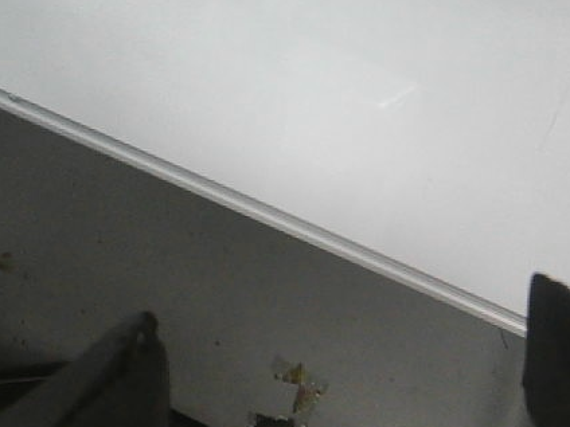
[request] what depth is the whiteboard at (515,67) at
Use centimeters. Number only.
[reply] 34.3
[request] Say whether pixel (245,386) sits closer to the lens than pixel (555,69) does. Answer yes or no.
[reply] No
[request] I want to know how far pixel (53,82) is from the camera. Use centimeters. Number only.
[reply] 48.5
